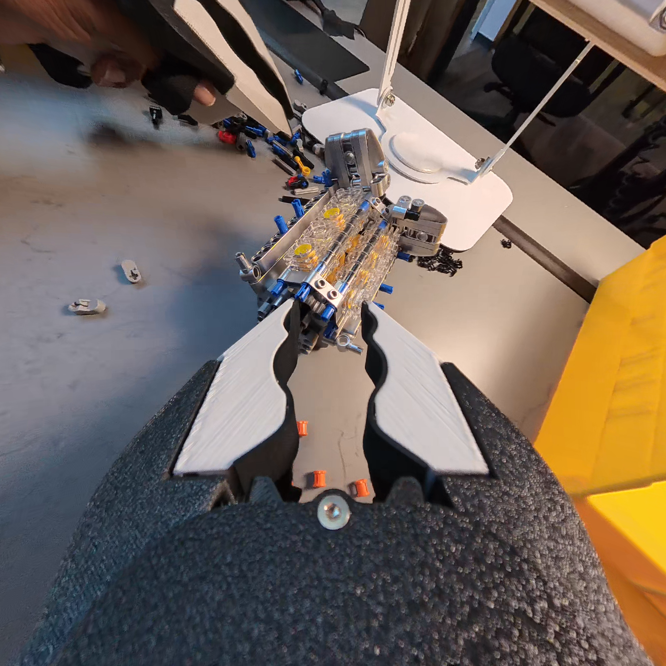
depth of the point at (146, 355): 17cm
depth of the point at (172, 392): 16cm
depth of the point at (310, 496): 16cm
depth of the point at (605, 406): 17cm
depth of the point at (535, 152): 205cm
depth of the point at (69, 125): 22cm
